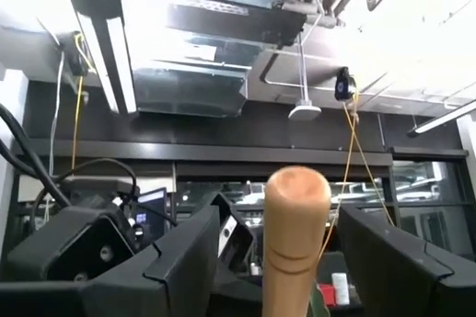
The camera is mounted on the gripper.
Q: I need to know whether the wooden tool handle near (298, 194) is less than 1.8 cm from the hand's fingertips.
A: no
